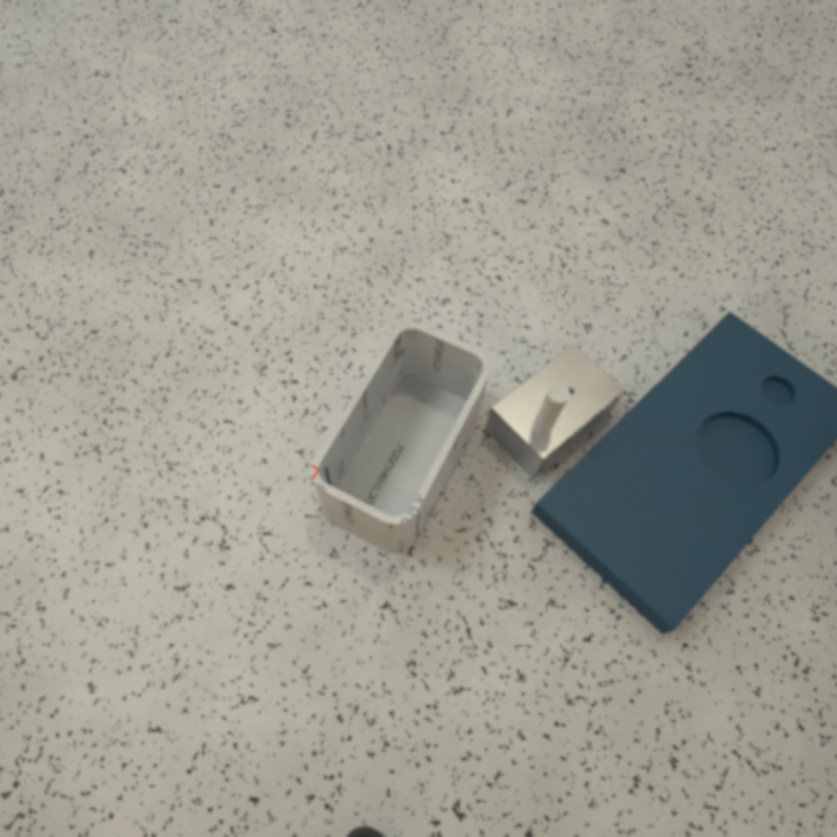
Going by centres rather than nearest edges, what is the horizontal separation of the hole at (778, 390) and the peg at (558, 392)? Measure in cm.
Approximately 13.5cm.
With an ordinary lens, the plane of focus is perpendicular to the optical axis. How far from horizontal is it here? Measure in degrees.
Approximately 26 deg.
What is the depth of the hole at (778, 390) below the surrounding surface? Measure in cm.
Approximately 0.5cm.
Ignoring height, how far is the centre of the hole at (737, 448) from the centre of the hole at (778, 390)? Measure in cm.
Approximately 4.5cm.
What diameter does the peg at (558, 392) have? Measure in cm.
Approximately 1.0cm.
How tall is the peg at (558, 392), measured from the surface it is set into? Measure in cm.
Approximately 3.7cm.
